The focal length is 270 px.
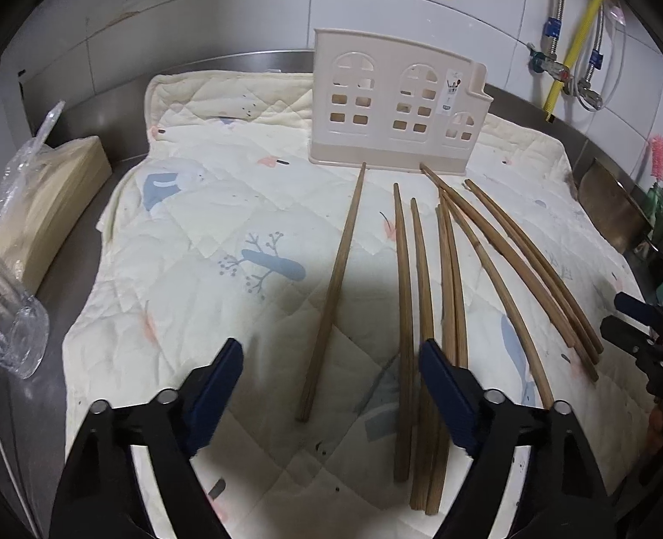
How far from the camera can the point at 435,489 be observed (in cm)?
9.2

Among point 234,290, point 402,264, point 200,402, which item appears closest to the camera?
point 200,402

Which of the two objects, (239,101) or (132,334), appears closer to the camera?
(132,334)

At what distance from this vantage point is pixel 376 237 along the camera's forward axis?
20.1 cm

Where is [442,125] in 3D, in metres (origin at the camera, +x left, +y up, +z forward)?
(-0.114, 0.148, 0.228)

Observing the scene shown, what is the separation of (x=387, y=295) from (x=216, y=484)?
0.491 feet

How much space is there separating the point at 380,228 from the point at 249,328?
0.125 meters

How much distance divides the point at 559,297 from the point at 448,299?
5.03 inches

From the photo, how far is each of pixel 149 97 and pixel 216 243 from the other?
0.791 feet

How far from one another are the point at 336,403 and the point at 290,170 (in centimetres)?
21.2

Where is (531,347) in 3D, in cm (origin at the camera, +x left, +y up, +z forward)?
(-13.9, -5.4, 14.0)

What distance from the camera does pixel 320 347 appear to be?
0.466 ft

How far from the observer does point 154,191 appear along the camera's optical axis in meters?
0.204

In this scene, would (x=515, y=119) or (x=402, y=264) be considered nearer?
(x=402, y=264)

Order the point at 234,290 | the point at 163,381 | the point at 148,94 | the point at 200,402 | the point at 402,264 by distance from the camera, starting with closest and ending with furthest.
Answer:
the point at 200,402 → the point at 163,381 → the point at 234,290 → the point at 402,264 → the point at 148,94

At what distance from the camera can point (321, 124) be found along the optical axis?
229mm

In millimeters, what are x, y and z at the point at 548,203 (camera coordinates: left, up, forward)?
(-318, 98, 284)

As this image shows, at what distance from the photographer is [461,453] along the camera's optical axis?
0.106 metres

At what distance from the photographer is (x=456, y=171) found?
0.278m

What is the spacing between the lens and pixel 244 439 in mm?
106

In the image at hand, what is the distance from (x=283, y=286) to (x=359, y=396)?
3.21 inches

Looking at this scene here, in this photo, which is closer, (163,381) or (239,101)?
(163,381)

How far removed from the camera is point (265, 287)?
0.537ft
